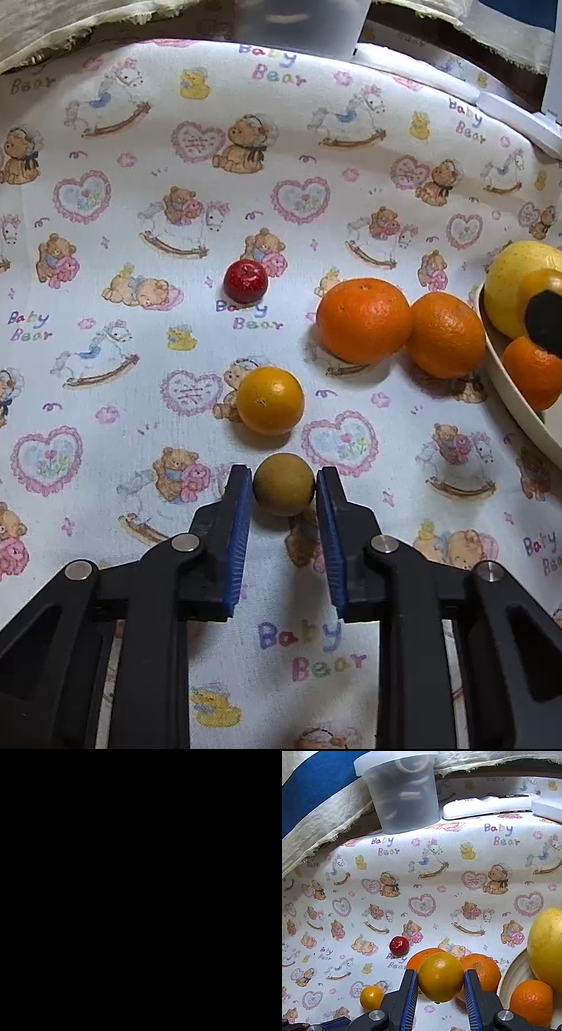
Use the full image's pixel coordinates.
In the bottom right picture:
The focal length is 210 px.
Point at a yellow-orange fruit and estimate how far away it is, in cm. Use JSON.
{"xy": [441, 976], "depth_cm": 11.4}
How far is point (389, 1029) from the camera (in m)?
0.074
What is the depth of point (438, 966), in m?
0.117
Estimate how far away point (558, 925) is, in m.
0.149
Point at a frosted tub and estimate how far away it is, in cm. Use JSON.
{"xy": [403, 790], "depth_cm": 20.0}
